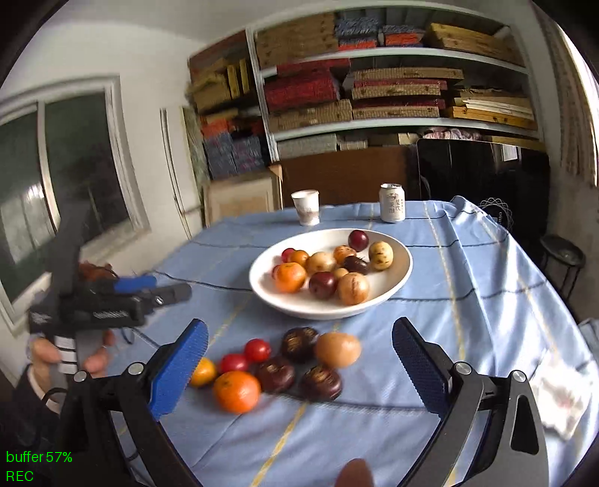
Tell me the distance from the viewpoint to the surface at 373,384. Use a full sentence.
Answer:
The range from the camera to the surface at 373,384 is 194 mm.
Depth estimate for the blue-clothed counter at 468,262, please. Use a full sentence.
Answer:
The camera sees the blue-clothed counter at 468,262 at a depth of 307 mm.
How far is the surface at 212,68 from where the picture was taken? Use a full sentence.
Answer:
The camera's distance to the surface at 212,68 comes out to 1267 mm.
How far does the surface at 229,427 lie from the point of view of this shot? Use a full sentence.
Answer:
Seen from the camera, the surface at 229,427 lies at a depth of 166 mm.
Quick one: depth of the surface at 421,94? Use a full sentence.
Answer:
The surface at 421,94 appears at a camera distance of 930 mm.
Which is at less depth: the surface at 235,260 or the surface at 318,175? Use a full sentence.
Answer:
Measured from the camera, the closer of the surface at 235,260 and the surface at 318,175 is the surface at 235,260.
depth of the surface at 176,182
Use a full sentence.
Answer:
The z-distance from the camera to the surface at 176,182 is 1437 mm.
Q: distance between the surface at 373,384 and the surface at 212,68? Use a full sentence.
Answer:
The distance separating the surface at 373,384 and the surface at 212,68 is roughly 2074 mm.
